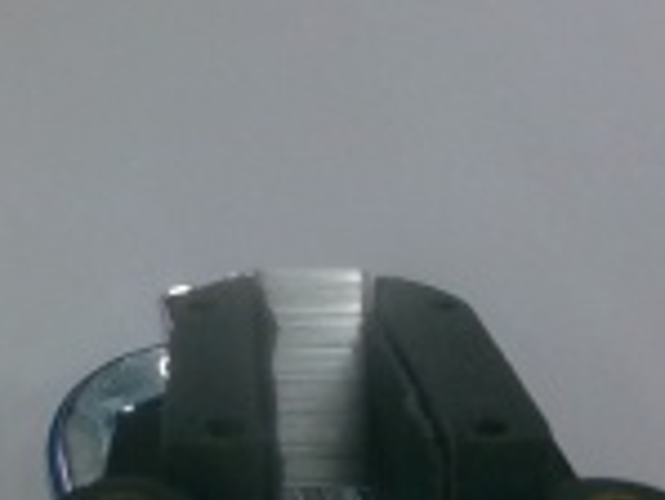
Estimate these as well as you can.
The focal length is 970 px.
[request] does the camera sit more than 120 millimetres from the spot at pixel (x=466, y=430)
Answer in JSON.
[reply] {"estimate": false}
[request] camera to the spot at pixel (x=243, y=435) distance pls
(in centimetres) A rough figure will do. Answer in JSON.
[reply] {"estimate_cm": 8}
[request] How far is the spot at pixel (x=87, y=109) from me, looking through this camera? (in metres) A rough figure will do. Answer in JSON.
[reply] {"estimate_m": 0.19}
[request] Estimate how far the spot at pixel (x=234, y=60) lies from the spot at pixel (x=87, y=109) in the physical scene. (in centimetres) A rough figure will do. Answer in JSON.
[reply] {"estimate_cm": 3}
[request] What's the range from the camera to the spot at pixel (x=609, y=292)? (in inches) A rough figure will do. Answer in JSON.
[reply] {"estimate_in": 7}
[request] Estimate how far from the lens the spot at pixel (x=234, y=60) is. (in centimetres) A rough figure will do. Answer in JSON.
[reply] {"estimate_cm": 20}
